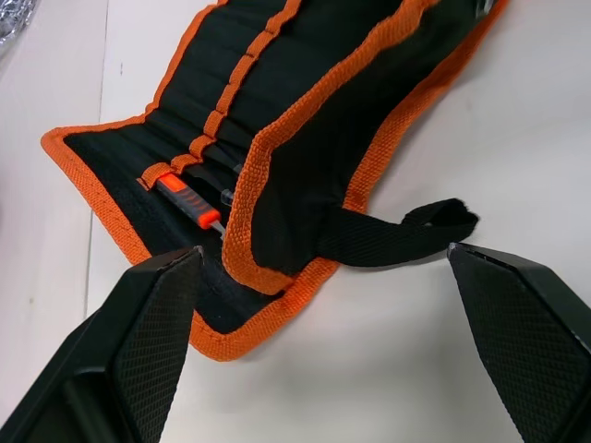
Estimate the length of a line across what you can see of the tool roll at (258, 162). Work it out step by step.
Actual size ≈ 16.5 cm
Opposite edges: (115, 238), (476, 48)
Size in pixels = √((476 - 115)² + (238 - 48)²) = 408 px
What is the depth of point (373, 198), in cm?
13.8
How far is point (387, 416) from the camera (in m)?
0.110
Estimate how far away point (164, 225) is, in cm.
15.9
